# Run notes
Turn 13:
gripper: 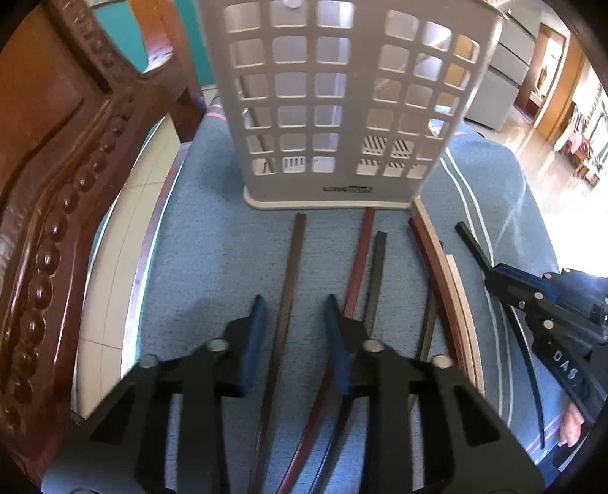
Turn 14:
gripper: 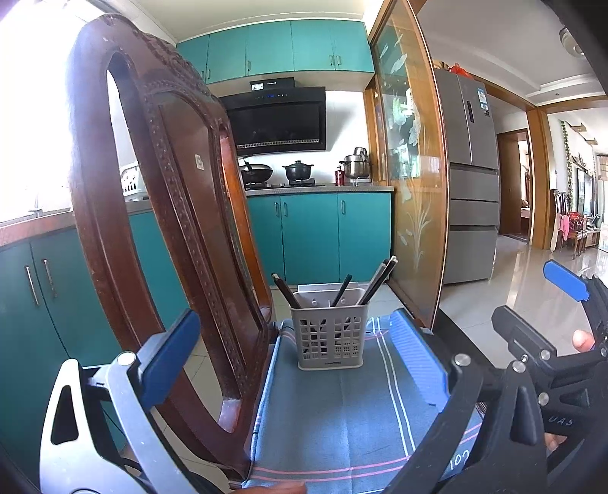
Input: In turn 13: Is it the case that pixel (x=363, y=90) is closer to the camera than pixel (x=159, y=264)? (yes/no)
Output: yes
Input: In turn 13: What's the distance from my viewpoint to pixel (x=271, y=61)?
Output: 103 mm
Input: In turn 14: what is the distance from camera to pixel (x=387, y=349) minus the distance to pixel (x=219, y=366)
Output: 194 mm
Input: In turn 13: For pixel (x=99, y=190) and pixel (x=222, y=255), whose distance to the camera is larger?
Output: pixel (x=222, y=255)
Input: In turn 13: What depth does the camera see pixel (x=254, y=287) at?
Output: 171 mm
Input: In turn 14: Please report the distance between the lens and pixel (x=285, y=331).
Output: 529 mm
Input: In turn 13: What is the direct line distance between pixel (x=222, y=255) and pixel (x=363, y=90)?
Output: 158 mm
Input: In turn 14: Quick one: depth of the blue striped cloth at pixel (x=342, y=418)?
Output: 297 mm
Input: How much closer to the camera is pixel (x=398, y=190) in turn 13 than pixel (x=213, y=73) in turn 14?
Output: 1355 mm
